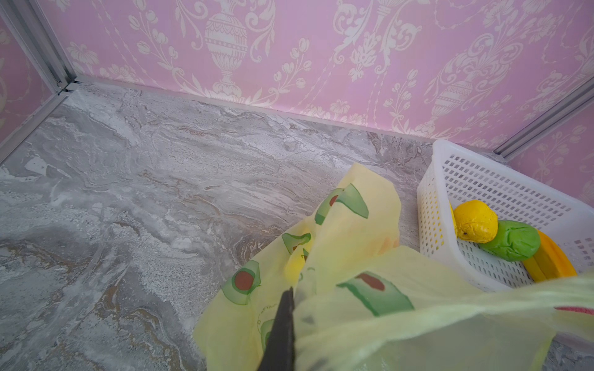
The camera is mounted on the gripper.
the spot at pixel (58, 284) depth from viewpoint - 9.0 inches
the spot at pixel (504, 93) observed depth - 21.2 inches
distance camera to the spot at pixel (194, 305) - 9.8 inches
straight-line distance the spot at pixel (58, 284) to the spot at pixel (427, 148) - 29.1 inches
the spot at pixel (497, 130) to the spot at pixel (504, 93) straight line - 5.5 inches
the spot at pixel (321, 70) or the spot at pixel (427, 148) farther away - the spot at pixel (427, 148)
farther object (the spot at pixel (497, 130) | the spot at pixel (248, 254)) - the spot at pixel (497, 130)
